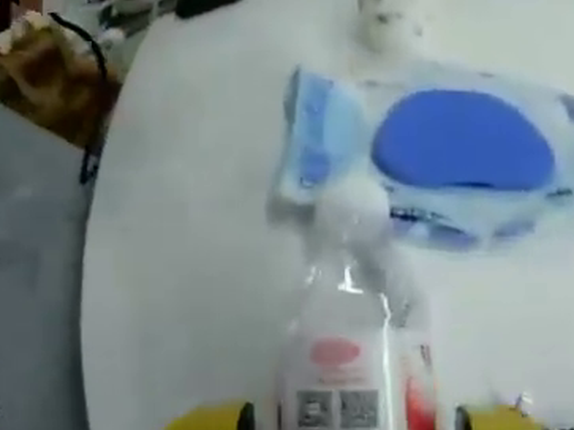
Prompt: For this image, determine the depth of the spot at pixel column 509, row 64. In meters, please. Leave out the unit.
Response: 0.218

Prompt: How far does the camera sit from the spot at pixel column 217, row 421? In meters, please. Leave out the unit.
Response: 0.087

Prompt: Looking at this photo, what's the depth of the spot at pixel column 285, row 168? In meters, please. Leave out the unit.
Response: 0.177

